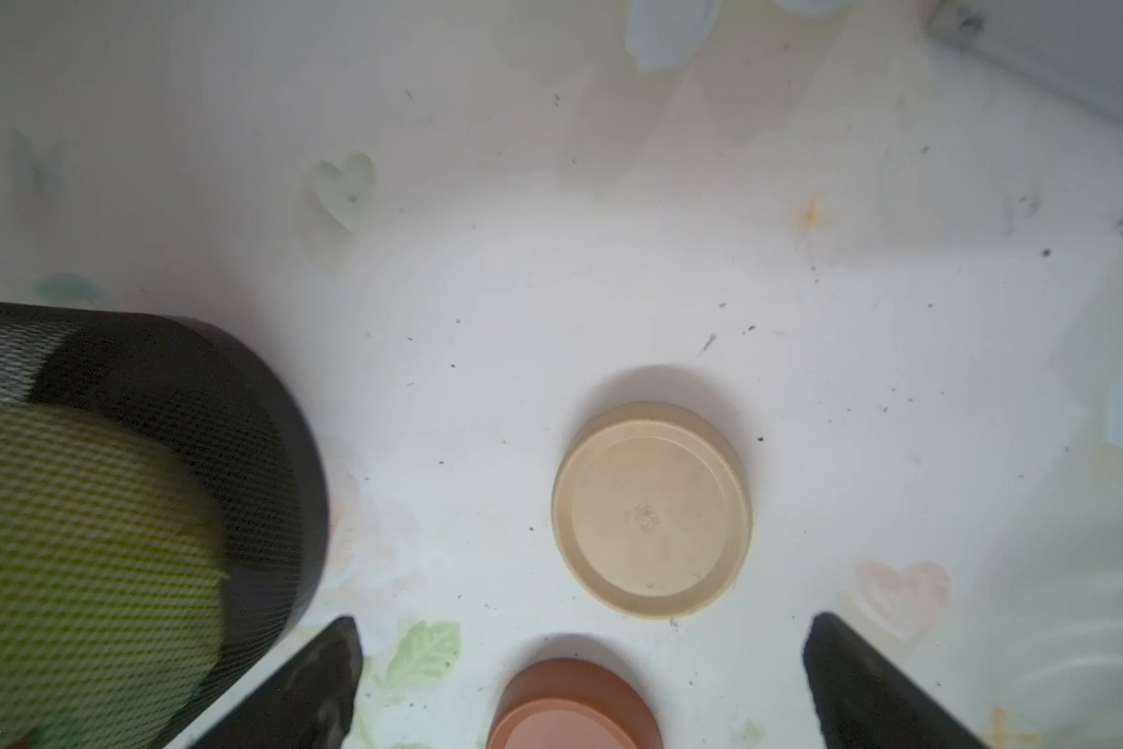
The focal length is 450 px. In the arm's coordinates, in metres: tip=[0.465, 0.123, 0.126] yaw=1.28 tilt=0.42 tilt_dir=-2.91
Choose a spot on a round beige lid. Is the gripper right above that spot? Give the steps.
Round beige lid: at (650, 510)
Where the gripper would land: (637, 481)
Offset right in the image ≈ 0.005 m
Offset up in the image ≈ -0.011 m
Image right, in the arm's axes = (cos(yaw), sin(yaw)) = (cos(1.28), sin(1.28)) = (0.287, 0.958)
Image up, in the arm's axes = (-sin(yaw), cos(yaw)) = (-0.958, 0.287)
Move = offset right * image right + offset up * image up = 0.005 * (0.287, 0.958) + (-0.011) * (-0.958, 0.287) = (0.012, 0.002) m
New position = tip + move = (0.465, 0.123) + (0.012, 0.002) = (0.477, 0.125) m
Distance to move = sqrt(0.012^2 + 0.002^2) = 0.012 m
Lined up (within 0.02 m)? 0.012 < 0.02, so yes
